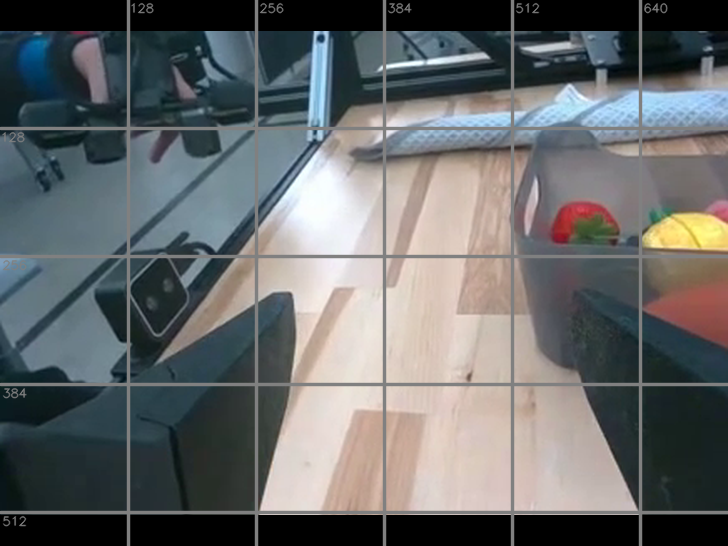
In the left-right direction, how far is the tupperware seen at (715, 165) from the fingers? The side offset from the fingertips to the tupperware seen at (715, 165) works out to 7 inches right.
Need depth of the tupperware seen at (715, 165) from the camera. From where the picture was taken, the tupperware seen at (715, 165) is about 12 inches away.
